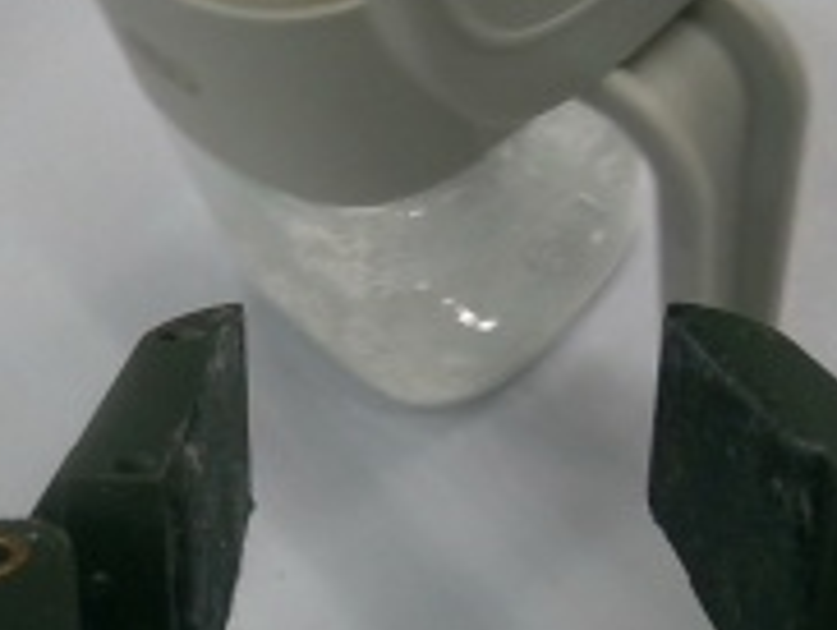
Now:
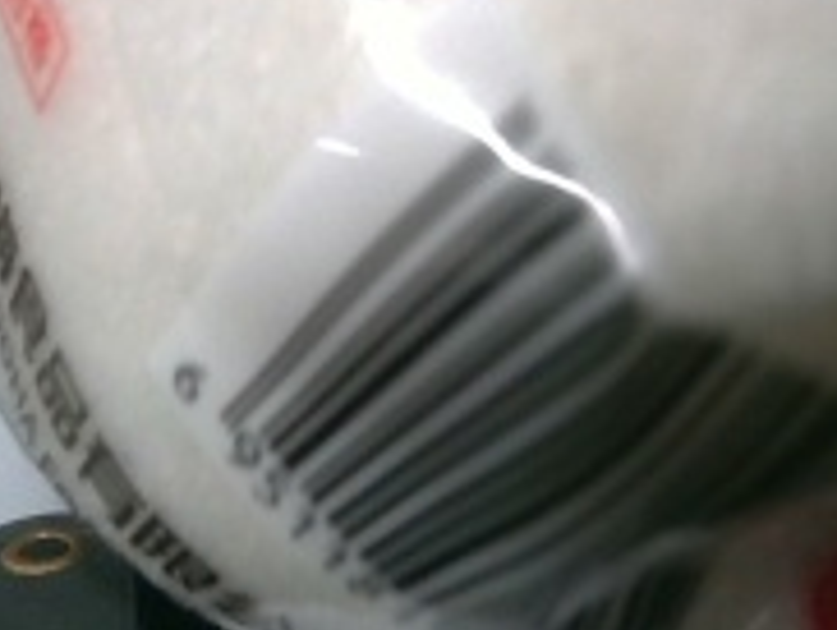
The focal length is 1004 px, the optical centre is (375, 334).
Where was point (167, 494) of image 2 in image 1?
out of view
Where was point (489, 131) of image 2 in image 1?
out of view
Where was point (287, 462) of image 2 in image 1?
out of view
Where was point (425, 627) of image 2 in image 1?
out of view
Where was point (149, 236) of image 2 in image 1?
out of view
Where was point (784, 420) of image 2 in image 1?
out of view
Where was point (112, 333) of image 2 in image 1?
out of view
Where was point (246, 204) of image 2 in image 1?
out of view
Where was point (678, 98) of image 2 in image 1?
out of view
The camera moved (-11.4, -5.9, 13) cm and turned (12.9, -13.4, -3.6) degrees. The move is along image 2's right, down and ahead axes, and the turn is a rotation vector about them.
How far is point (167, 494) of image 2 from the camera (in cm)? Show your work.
Match in image 1: out of view, so can't triangulate
Depth ≈ 5.5 cm
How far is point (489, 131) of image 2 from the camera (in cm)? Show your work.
Match in image 1: out of view, so can't triangulate
Depth ≈ 4.2 cm
